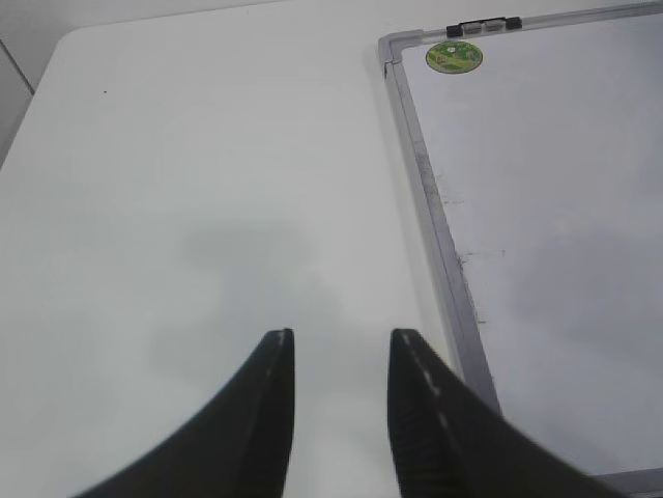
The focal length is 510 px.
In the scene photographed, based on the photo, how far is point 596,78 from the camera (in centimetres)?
50.0

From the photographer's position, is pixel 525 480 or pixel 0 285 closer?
pixel 525 480

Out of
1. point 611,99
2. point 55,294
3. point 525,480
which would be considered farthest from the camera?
point 611,99

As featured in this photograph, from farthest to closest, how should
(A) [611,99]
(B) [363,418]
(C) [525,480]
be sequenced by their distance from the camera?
(A) [611,99], (B) [363,418], (C) [525,480]

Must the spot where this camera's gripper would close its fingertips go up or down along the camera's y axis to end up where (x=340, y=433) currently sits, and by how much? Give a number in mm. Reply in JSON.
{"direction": "down", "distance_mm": 87}

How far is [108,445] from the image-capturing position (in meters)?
0.314

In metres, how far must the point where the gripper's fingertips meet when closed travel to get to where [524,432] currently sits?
0.230

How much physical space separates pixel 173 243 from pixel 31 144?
0.208m

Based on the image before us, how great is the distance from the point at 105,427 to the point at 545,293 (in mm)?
305

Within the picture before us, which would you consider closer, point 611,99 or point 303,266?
point 303,266

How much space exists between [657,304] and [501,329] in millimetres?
109

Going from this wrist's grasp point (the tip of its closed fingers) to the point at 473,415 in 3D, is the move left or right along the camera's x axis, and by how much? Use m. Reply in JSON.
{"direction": "right", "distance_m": 0.020}

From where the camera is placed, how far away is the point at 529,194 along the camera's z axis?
0.418 metres

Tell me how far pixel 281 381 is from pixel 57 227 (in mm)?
399

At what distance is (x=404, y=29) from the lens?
0.596 meters

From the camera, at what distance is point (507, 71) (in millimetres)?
518

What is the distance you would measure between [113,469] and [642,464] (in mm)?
306

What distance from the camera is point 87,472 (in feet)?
0.999

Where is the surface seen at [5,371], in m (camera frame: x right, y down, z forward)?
(-0.221, 0.095, 0.349)

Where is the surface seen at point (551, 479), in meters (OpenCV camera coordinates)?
(0.027, 0.031, 0.064)

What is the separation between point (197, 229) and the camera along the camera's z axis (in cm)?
42.0

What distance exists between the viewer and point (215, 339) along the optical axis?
0.356 metres

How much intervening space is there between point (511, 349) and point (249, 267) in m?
0.197

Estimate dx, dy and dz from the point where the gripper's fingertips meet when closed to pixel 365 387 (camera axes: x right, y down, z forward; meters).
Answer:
(0.019, 0.064, 0.208)

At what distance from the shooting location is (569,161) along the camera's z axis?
0.437 meters

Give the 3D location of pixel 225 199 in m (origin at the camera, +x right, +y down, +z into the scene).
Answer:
(-0.092, -0.028, 0.440)
